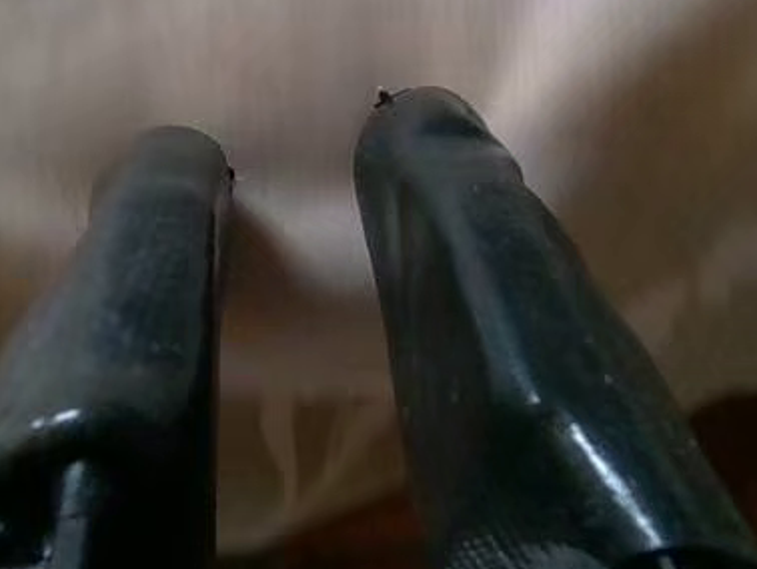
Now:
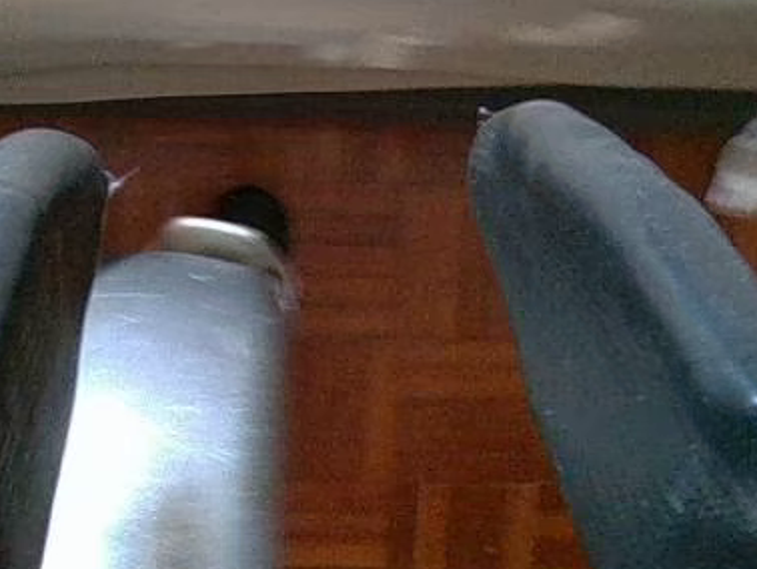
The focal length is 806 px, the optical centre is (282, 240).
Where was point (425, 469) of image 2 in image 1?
out of view
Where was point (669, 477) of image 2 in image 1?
on the gripper
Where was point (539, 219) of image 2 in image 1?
on the gripper
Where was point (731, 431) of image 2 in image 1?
on the gripper
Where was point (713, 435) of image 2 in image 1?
on the gripper
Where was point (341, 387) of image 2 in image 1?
out of view
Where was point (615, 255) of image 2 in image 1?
on the gripper
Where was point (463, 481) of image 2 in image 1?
out of view
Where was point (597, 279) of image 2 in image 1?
on the gripper
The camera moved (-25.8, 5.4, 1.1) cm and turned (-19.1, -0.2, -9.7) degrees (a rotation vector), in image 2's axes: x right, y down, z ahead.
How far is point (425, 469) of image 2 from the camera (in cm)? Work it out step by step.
Same point in image 1: out of view, so can't triangulate
Estimated depth ≈ 71.4 cm
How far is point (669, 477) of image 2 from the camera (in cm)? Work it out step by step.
Same point in image 1: it moves with the camera, so can't triangulate
Estimated depth ≈ 6.0 cm
